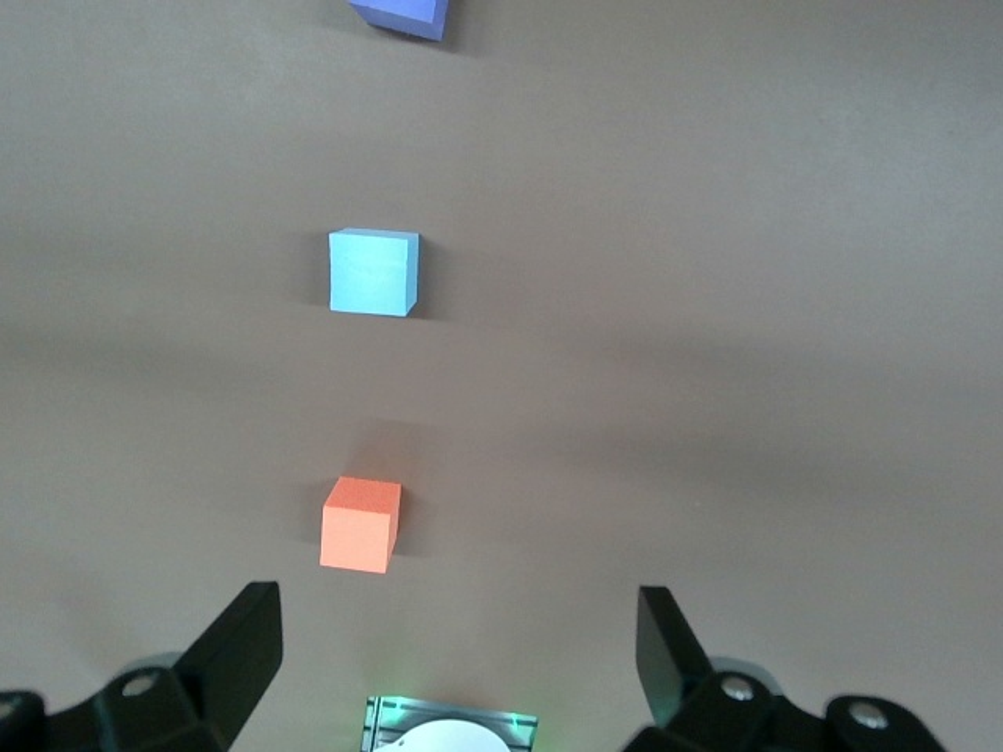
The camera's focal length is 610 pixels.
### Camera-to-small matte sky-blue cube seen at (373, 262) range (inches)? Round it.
about 18 inches

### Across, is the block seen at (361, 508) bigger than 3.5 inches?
nope

